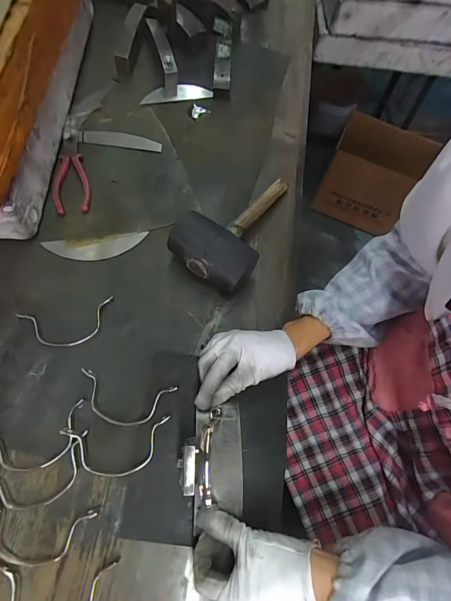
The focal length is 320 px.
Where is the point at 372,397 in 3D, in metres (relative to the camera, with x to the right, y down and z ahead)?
(0.200, 0.132, 0.434)

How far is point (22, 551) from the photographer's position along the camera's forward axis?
338 mm

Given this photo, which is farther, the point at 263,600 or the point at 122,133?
the point at 122,133

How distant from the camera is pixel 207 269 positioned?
427 mm

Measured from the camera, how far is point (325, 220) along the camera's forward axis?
4.627ft

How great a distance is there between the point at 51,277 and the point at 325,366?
0.407 meters

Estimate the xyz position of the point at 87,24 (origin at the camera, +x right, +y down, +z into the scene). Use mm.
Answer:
(-259, -519, 609)

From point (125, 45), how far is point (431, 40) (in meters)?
0.936

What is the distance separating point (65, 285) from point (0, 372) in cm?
13.4

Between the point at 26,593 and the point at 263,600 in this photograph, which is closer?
the point at 263,600

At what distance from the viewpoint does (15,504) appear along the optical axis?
0.348m

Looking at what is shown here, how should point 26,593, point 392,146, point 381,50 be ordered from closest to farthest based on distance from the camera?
point 26,593 < point 381,50 < point 392,146

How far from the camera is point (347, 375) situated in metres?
0.463

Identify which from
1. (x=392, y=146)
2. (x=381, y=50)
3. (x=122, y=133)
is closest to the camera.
(x=122, y=133)

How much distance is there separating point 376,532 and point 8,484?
397 mm

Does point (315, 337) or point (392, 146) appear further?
point (392, 146)

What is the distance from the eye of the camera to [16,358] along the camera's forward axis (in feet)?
1.329

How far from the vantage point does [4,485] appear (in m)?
0.360

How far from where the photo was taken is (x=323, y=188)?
1.300m

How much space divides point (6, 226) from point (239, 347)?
350 mm

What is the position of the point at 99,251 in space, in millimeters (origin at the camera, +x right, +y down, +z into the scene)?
(-185, -72, 472)

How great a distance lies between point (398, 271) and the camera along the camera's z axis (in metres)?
0.399

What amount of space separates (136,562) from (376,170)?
4.295 feet
